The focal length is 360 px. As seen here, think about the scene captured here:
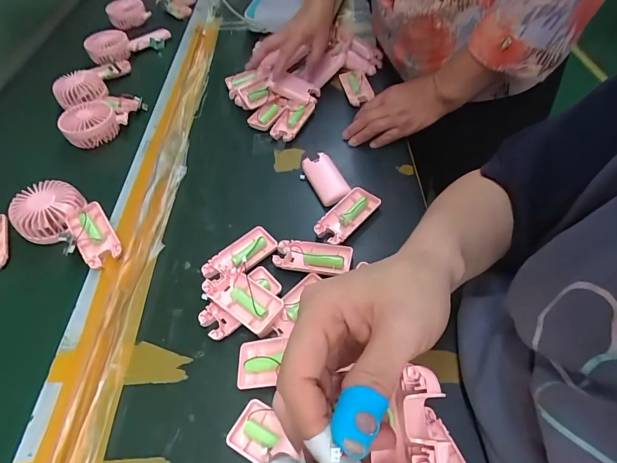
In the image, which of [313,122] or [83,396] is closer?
[83,396]

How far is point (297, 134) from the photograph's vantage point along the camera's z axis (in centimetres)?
58.8

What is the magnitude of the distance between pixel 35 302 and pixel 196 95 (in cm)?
44.3

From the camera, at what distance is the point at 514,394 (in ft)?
0.972

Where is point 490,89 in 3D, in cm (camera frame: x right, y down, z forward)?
(24.8, -19.3, 48.6)

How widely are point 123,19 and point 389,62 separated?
2.112 ft

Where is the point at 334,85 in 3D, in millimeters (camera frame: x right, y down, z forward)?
(47, -268, 660)

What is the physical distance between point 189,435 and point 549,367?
324 millimetres

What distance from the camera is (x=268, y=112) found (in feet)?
2.031

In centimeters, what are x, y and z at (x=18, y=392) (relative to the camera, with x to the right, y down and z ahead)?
(-39.3, 21.7, 50.0)

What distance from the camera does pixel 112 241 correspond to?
0.463 meters

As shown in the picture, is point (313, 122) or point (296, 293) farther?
point (313, 122)

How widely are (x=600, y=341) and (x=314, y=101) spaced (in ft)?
1.675

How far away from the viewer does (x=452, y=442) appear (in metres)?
0.320

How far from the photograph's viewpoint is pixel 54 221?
48.1 cm

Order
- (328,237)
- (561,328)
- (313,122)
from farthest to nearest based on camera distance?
(313,122) > (328,237) > (561,328)

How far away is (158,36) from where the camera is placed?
0.783 meters

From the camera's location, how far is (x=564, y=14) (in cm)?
37.0

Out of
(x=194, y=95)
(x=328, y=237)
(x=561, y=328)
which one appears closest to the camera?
(x=561, y=328)

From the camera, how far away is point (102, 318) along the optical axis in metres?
0.422

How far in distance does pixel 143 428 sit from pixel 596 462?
0.372m

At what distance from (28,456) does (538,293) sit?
46.6cm
